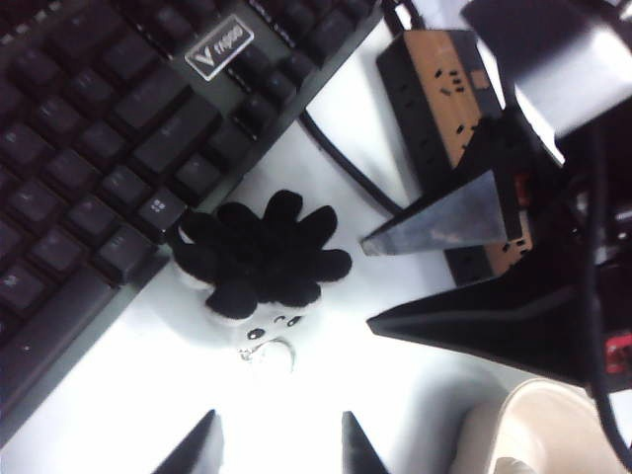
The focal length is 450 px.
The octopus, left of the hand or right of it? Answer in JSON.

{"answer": "left"}

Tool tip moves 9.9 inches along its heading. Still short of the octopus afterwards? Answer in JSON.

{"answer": false}

